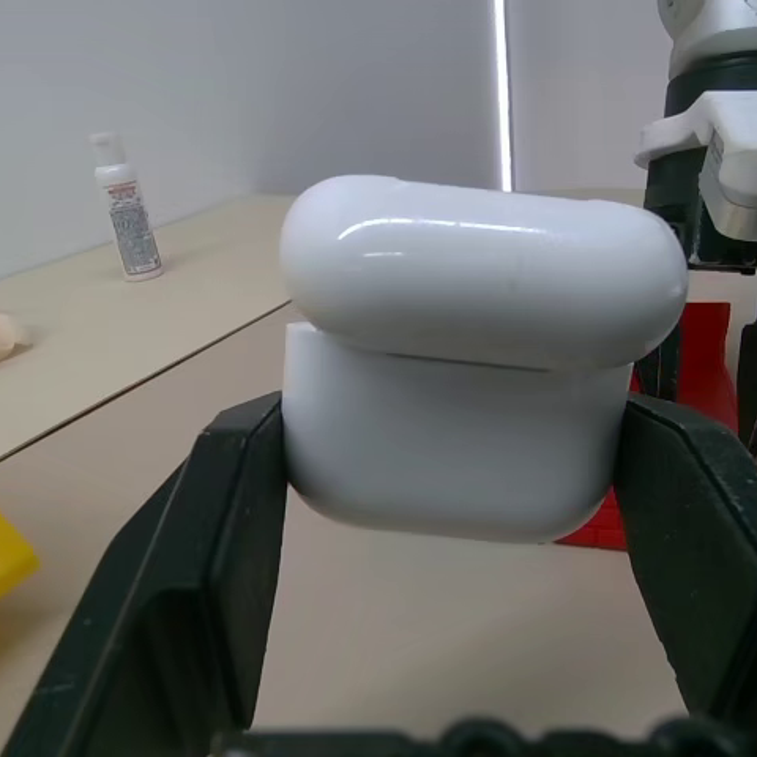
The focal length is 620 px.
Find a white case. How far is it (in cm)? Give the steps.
Pixel: (470, 376)
Edge pixels: (286, 342), (627, 380)
Size in pixels = sqrt((627 - 286)**2 + (380 - 342)**2) = 343 px
Actual size ~ 4.8 cm
Distance from the camera = focal length * actual size / size in pixels = 620 * 4.8 / 343 = 8.7 cm
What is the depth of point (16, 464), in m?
0.30
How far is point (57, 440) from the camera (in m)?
0.31
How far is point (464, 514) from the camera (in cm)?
9.0
